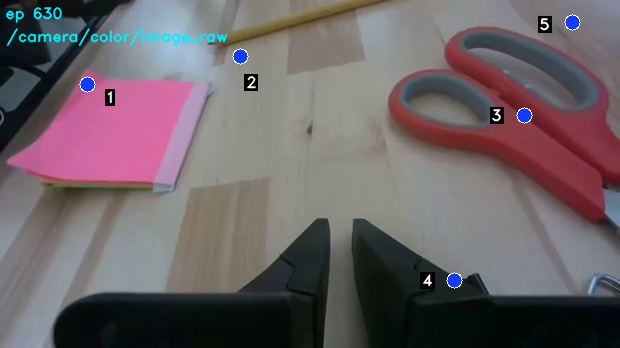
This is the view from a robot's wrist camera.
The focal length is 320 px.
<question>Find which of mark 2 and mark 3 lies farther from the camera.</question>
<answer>mark 2</answer>
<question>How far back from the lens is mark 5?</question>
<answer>about 160 mm</answer>
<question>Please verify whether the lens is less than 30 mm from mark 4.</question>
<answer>no</answer>
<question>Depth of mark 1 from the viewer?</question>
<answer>about 182 mm</answer>
